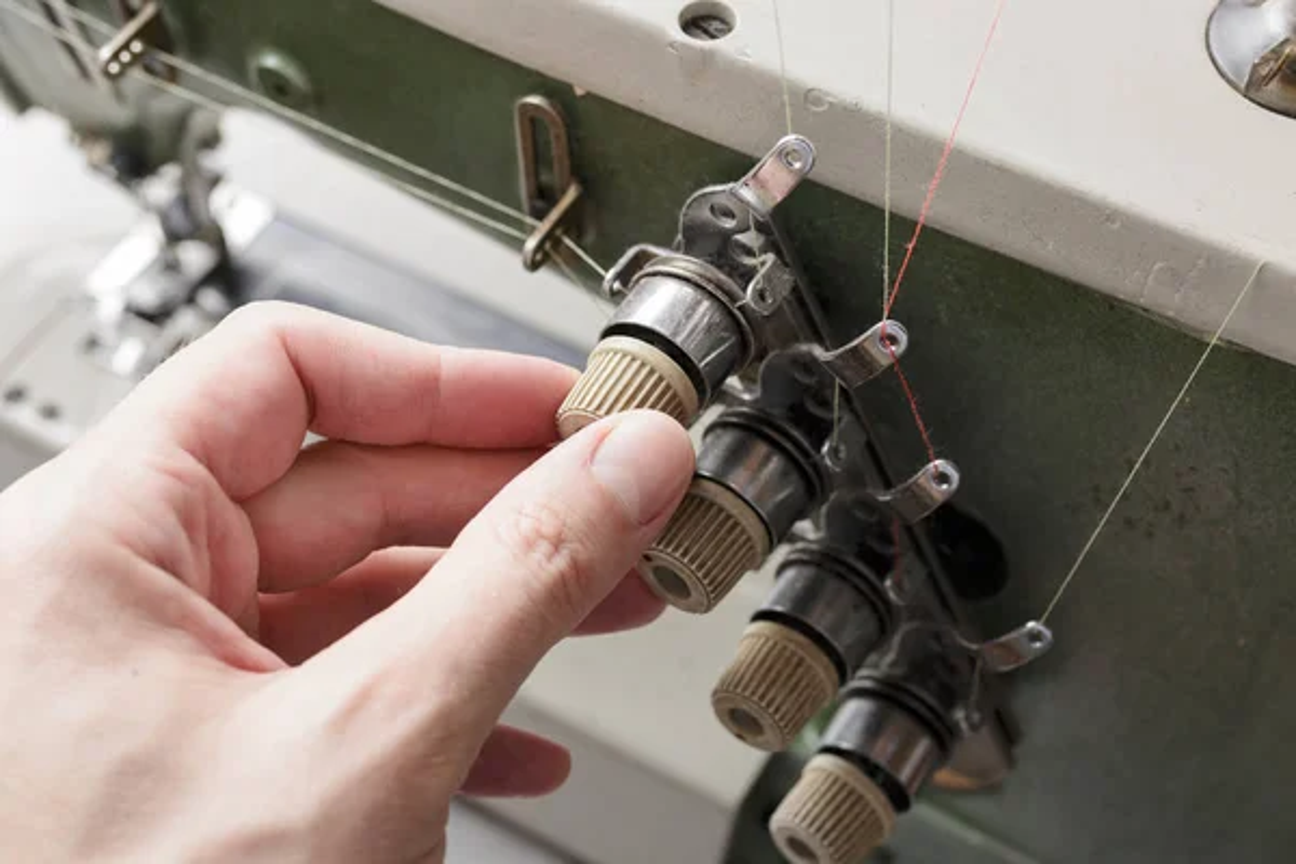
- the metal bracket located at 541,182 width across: 1.2 cm
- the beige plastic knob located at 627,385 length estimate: 2.4 cm
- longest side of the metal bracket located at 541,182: 3.4 cm
